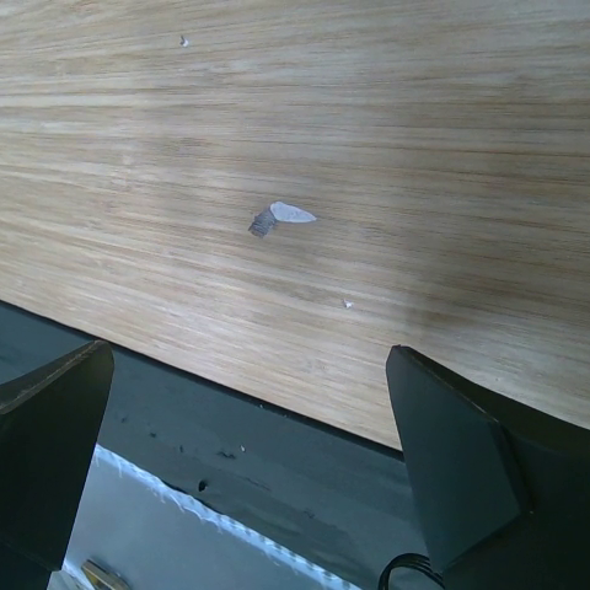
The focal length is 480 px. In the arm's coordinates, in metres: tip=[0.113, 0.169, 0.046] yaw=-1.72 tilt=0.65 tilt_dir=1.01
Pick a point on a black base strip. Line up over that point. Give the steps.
Black base strip: at (266, 443)
Going straight down, the gripper lands at: (303, 298)
Gap right in the picture: about -0.014 m
Gap up in the picture: about -0.091 m
Picture right, in the arm's axes = (cos(yaw), sin(yaw)) = (cos(-1.72), sin(-1.72)) = (-0.149, -0.989)
Picture up, in the arm's axes = (-sin(yaw), cos(yaw)) = (0.989, -0.149)
Move = gap right * picture right + gap up * picture up = -0.014 * (-0.149, -0.989) + (-0.091) * (0.989, -0.149) = (-0.088, 0.027) m
Target = tip + move = (0.113, 0.169) + (-0.088, 0.027) = (0.025, 0.196) m
Length of the move = sqrt((-0.088)^2 + 0.027^2) = 0.092 m
Already lined up (within 0.02 m)? 0.092 >= 0.02, so no
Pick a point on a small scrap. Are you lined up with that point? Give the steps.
Small scrap: at (282, 215)
Going straight down, the gripper lands at: (303, 298)
Gap right in the picture: about -0.011 m
Gap up in the picture: about 0.030 m
Picture right, in the arm's axes = (cos(yaw), sin(yaw)) = (cos(-1.72), sin(-1.72)) = (-0.149, -0.989)
Picture up, in the arm's axes = (-sin(yaw), cos(yaw)) = (0.989, -0.149)
Move = gap right * picture right + gap up * picture up = -0.011 * (-0.149, -0.989) + 0.030 * (0.989, -0.149) = (0.031, 0.006) m
Target = tip + move = (0.113, 0.169) + (0.031, 0.006) = (0.144, 0.175) m
Length of the move = sqrt(0.031^2 + 0.006^2) = 0.032 m
Lined up (within 0.02 m)? 0.032 >= 0.02, so no
